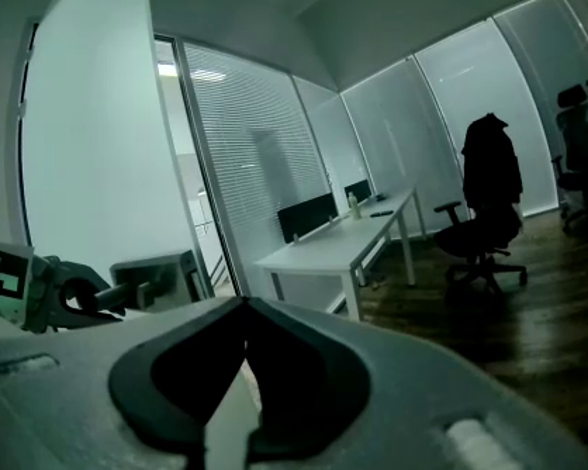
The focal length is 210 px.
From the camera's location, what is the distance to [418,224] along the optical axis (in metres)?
2.770

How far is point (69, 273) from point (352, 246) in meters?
1.063

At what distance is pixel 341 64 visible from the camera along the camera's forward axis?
2.348 m

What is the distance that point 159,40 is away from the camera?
798 mm

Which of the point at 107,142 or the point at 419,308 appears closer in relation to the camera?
the point at 107,142

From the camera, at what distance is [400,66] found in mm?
2095

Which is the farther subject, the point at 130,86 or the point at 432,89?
the point at 432,89

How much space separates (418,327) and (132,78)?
2299mm

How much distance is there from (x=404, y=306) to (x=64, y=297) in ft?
6.390

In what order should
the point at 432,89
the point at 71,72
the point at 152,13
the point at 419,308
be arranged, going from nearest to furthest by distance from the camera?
the point at 71,72 < the point at 152,13 < the point at 419,308 < the point at 432,89

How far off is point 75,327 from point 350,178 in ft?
8.317

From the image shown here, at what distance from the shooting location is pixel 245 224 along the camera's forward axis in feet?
4.042

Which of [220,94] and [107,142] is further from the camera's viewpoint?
[220,94]

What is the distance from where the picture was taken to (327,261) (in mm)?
994

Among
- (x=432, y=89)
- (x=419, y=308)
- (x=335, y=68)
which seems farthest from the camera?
(x=335, y=68)

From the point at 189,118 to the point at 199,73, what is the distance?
0.379m

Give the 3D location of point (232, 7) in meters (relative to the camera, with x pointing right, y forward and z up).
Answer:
(-0.468, 1.226, 2.116)

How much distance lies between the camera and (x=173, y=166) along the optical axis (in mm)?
894

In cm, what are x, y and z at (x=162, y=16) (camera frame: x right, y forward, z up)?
(-80.7, 74.4, 142.5)

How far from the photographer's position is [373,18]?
1870mm

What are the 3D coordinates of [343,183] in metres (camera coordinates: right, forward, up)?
(0.547, 2.248, 0.535)

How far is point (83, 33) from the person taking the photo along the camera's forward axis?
42.5 cm

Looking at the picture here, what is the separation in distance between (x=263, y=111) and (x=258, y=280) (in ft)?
4.045
